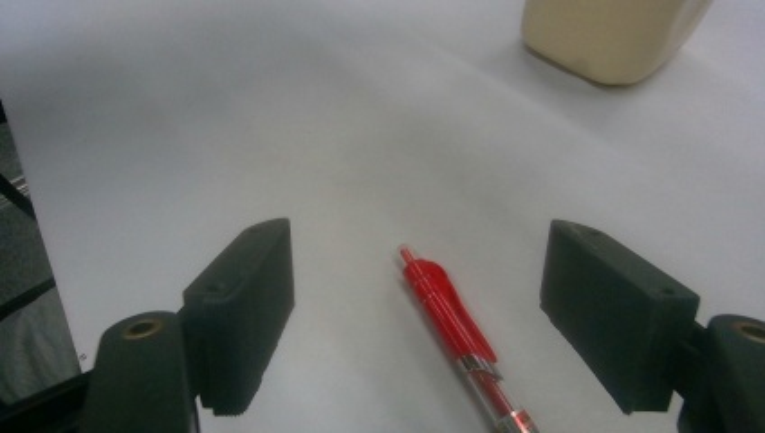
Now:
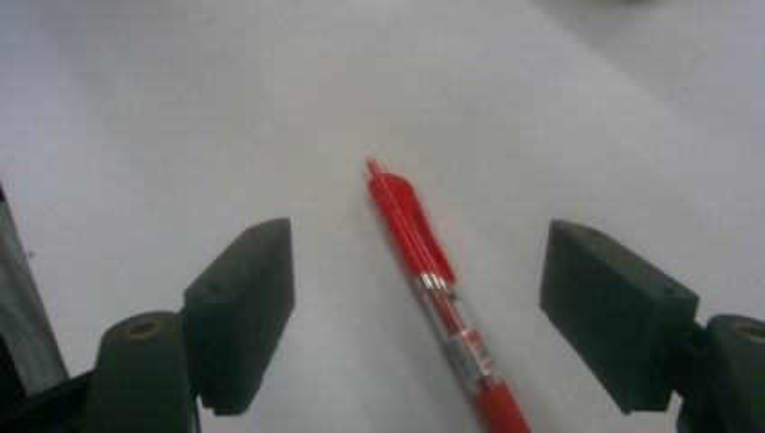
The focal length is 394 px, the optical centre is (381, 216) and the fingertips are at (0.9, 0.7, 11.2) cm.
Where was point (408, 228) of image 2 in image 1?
[446, 311]
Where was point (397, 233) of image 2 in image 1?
[436, 317]
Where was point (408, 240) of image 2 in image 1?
[447, 323]
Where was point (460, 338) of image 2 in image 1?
[511, 419]
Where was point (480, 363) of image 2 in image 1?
out of view
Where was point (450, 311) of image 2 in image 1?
[496, 391]
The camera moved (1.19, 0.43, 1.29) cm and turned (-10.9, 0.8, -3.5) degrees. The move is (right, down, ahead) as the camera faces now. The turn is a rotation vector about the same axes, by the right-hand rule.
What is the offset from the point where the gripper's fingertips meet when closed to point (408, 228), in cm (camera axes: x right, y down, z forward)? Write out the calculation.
Match in image 1: (446, 311)
Lens distortion: small
With the camera's turn undone = (446, 311) rotated by (10.9, -0.8, 3.5) degrees = (435, 238)
Parallax in x = 435 − 408 = 27 px
Pixels from centre = 435 − 381 = 54 px
Depth = (focal length × move right − pixels from centre × move ahead) / parallax = (394 × 1.19 − 54 × 1.29) / 27 = (468.86 − 69.66) / 27 = 399.2 / 27 = 14.8 cm
Right of the camera = (x − centre x) × depth / focal length = (408 − 381) × 14.8 / 394 = 1.0 cm
Down from the camera = (y − centre y) × depth / focal length = (228 − 216) × 14.8 / 394 = 0.5 cm
Offset = (right, down, depth) − fingertips = (1.0, 0.5, 14.8) − (0.9, 0.7, 11.2) = (0.1, -0.2, 3.6) cm
Between the fingers? no
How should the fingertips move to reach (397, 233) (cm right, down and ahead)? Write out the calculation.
Match in image 1: (436, 317)
Lens distortion: small
With the camera's turn undone = (436, 317) rotated by (10.9, -0.8, 3.5) degrees = (425, 243)
Parallax in x = 425 − 397 = 28 px
Pixels from centre = 425 − 381 = 44 px
Depth = (focal length × move right − pixels from centre × move ahead) / parallax = (394 × 1.19 − 44 × 1.29) / 28 = (468.86 − 56.76) / 28 = 412.1 / 28 = 14.7 cm
Right of the camera = (x − centre x) × depth / focal length = (397 − 381) × 14.7 / 394 = 0.6 cm
Down from the camera = (y − centre y) × depth / focal length = (233 − 216) × 14.7 / 394 = 0.6 cm
Offset = (right, down, depth) − fingertips = (0.6, 0.6, 14.7) − (0.9, 0.7, 11.2) = (-0.3, -0.1, 3.5) cm
Between the fingers? no
